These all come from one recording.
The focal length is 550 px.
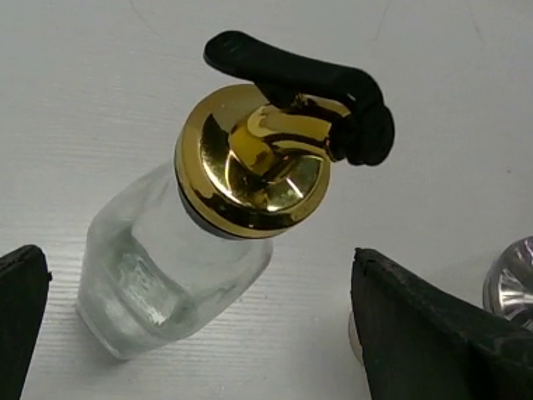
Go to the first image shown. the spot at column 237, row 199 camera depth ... 115mm
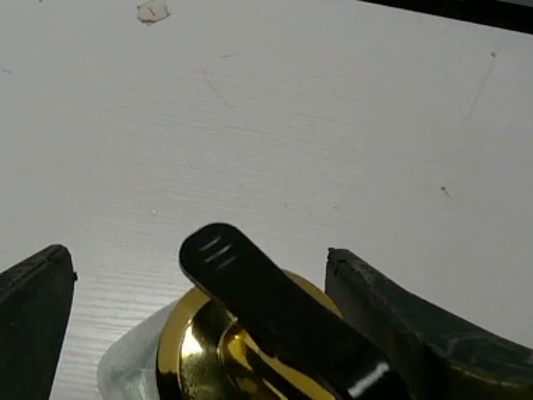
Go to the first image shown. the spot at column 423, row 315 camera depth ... 99mm
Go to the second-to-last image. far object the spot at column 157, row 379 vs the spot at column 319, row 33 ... the spot at column 319, row 33
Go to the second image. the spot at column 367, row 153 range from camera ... 423mm
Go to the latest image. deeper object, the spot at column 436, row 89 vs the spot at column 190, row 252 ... the spot at column 436, row 89
